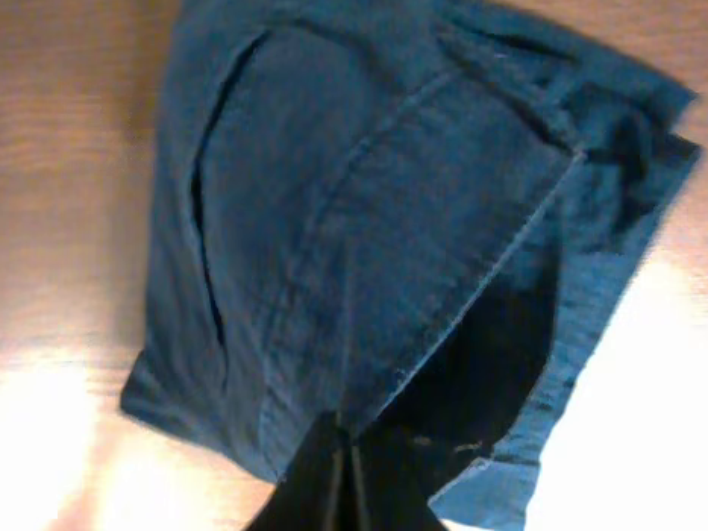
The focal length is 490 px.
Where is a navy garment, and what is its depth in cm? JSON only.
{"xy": [407, 158], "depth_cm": 26.0}
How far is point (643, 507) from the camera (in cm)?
32.7
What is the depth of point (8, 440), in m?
0.373
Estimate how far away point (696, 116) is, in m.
0.265
